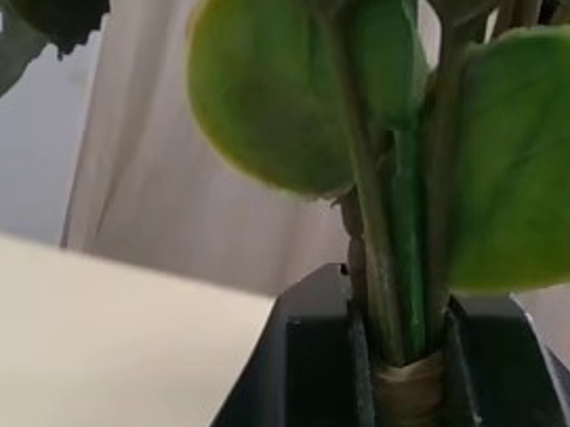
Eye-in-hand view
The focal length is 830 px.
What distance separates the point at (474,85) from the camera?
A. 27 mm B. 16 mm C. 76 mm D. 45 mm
C
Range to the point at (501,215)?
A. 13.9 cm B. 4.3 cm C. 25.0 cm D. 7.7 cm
D
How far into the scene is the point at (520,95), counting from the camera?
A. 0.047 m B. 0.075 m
B
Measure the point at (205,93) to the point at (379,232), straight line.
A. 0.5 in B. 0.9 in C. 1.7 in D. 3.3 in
B
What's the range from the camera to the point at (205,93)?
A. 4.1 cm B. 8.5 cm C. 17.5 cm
B
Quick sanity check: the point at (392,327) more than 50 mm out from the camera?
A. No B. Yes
B
